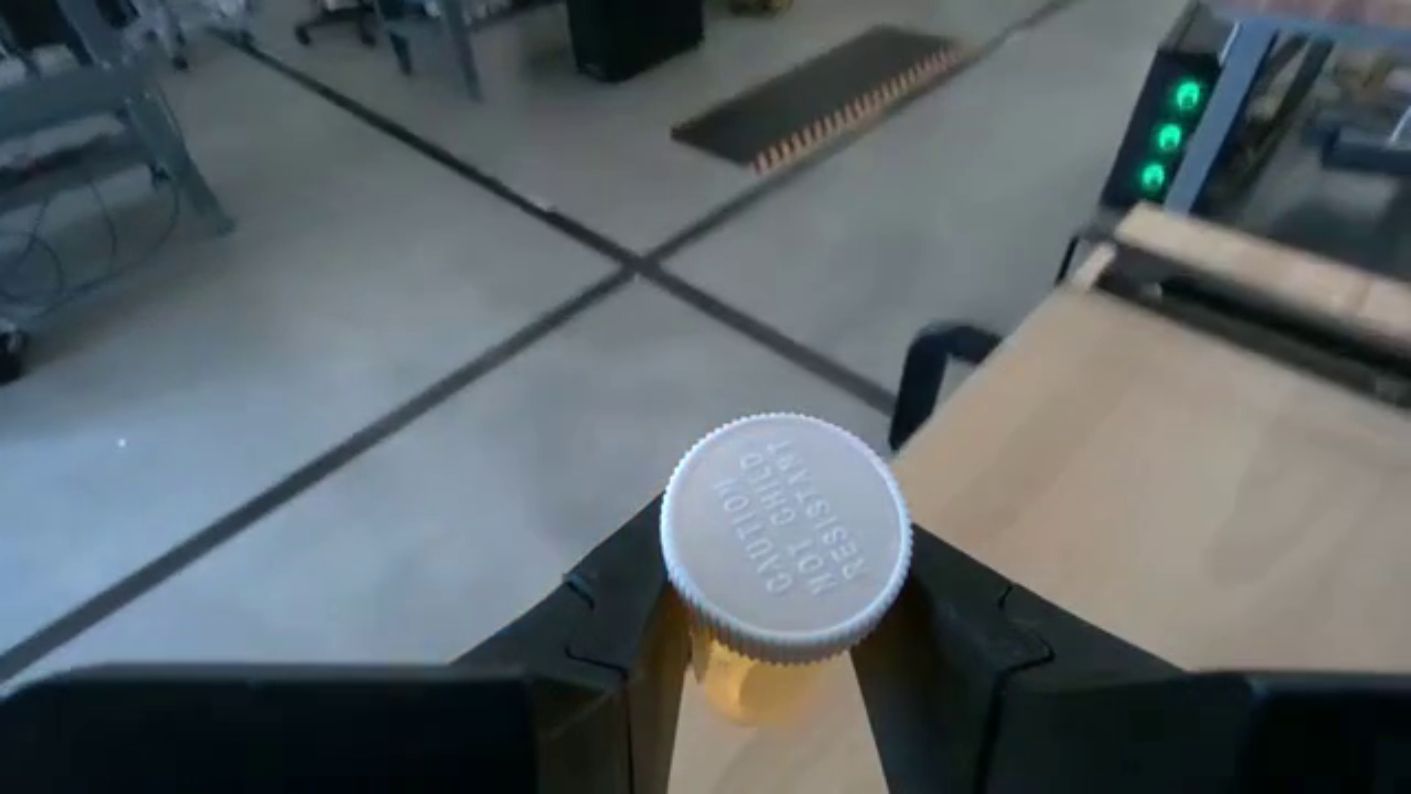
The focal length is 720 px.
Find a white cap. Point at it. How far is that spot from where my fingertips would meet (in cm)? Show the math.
Where the fingertips would meet: pixel (776, 527), depth ~ 11.0 cm
White cap: pixel (785, 526), depth ~ 7.8 cm
Ahead = object depth - fingertip depth = 7.8 - 11.0 = -3.2 cm
Right of the fingertips ~ -0.2 cm
Down from the fingertips ~ -0.6 cm
Straight-line distance = sqrt(ahead**2 + right**2 + down**2) = sqrt((-3.2)**2 + (-0.2)**2 + (-0.6)**2) = 3.3 cm
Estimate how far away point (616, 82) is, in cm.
312.2
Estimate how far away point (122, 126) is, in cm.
234.4
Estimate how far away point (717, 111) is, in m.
2.84
